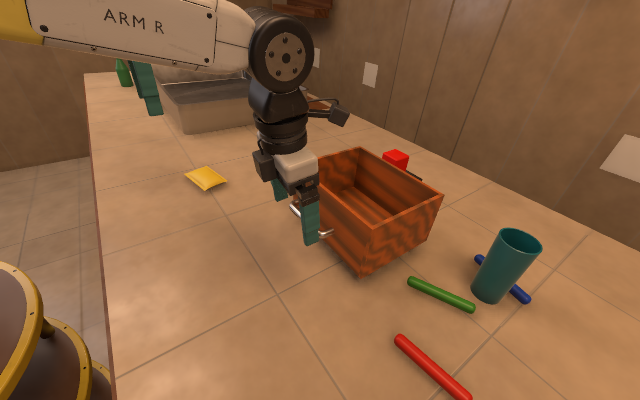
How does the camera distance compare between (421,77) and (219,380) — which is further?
(421,77)

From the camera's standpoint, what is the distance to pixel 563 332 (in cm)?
54.3

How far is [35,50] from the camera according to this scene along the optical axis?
2.178 m

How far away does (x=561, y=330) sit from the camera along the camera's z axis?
0.546 meters

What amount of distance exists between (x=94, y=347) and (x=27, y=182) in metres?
1.927

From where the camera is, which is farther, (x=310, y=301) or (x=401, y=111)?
(x=401, y=111)

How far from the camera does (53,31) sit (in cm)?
19.0

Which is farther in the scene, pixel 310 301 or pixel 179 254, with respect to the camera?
pixel 179 254

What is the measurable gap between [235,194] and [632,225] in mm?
1659

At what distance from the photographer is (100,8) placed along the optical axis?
195 mm

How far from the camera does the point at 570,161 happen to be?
1305mm

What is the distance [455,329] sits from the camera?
1.753 feet

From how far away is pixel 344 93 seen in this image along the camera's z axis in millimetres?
2450

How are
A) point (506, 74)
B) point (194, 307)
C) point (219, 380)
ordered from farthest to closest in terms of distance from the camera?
point (506, 74), point (194, 307), point (219, 380)

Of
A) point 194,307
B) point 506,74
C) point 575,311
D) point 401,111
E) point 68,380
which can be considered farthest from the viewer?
point 401,111

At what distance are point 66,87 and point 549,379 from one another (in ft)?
11.376

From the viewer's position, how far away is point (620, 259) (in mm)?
720

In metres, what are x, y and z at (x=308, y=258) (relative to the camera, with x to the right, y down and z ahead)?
(-0.027, 0.139, 0.657)

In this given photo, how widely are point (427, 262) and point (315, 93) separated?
2484 mm

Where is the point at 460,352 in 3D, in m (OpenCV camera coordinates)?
(0.254, 0.276, 0.499)

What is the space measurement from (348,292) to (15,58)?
3.158 m

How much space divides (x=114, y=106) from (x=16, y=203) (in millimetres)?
1548

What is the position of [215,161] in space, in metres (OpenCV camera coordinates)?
(-0.381, -0.140, 1.004)
